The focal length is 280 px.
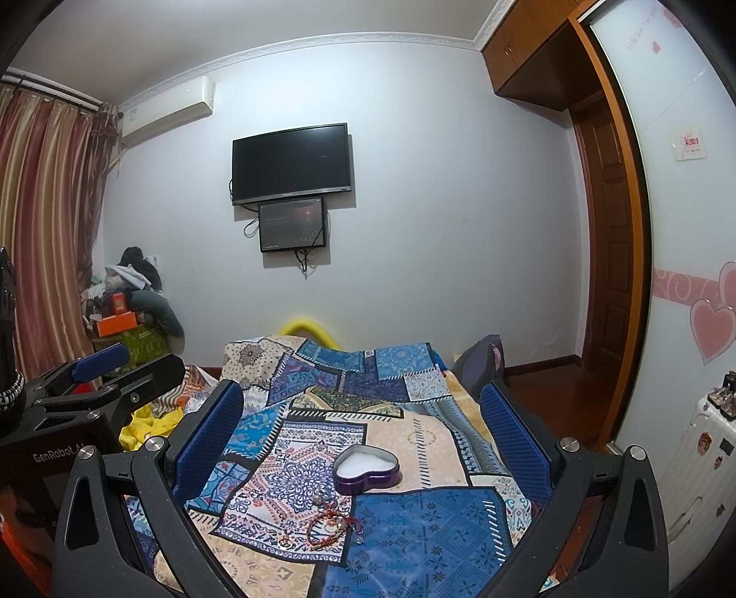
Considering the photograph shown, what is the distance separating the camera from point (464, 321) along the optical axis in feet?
5.617

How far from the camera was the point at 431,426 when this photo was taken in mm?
514

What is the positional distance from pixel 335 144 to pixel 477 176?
2.936 feet

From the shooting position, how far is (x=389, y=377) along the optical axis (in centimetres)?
91.0

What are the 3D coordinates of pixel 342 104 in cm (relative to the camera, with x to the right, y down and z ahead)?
(-9.8, -126.0, 147.1)

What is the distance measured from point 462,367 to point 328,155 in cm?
147.7

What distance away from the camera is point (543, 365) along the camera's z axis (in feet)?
5.862

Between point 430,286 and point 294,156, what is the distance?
112.2 cm

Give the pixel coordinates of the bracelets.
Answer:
(329,522)

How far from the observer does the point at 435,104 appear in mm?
1463

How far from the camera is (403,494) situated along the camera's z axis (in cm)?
33.2

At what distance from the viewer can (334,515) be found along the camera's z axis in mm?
305

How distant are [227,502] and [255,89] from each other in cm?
214.4

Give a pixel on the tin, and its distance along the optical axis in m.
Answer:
(366, 468), 0.385 m

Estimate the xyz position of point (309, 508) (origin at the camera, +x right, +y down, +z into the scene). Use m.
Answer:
(-0.068, 0.287, 0.320)

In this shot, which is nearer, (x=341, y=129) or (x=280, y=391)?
(x=280, y=391)

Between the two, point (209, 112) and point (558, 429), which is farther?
point (209, 112)

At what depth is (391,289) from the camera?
167.7 centimetres

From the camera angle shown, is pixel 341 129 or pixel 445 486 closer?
pixel 445 486
